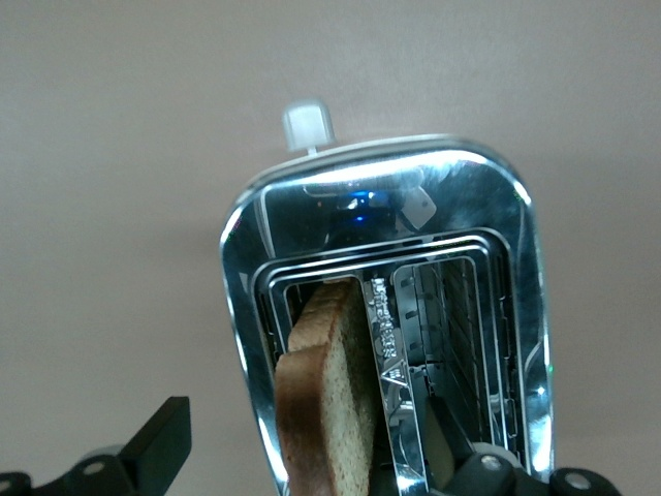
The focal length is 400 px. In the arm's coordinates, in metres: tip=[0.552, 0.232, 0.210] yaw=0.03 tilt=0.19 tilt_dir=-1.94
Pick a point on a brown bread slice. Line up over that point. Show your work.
Brown bread slice: pixel (326, 390)
Going straight down, the gripper lands at: (308, 403)
Offset right in the picture ≈ 0.007 m
Offset up in the picture ≈ 0.002 m
Picture right, in the arm's axes = (cos(yaw), sin(yaw)) = (cos(0.03), sin(0.03)) = (1.000, 0.030)
Picture up, in the arm's axes = (-sin(yaw), cos(yaw)) = (-0.030, 1.000)
Move = offset right × picture right + offset up × picture up = 0.007 × (1.000, 0.030) + 0.002 × (-0.030, 1.000) = (0.007, 0.002) m
Goal = tip + move = (0.552, 0.232) + (0.007, 0.002) = (0.559, 0.234) m
Length of the move = √(0.007² + 0.002²) = 0.007 m
Lined up to begin with (within 0.02 m)? 0.007 < 0.02, so yes
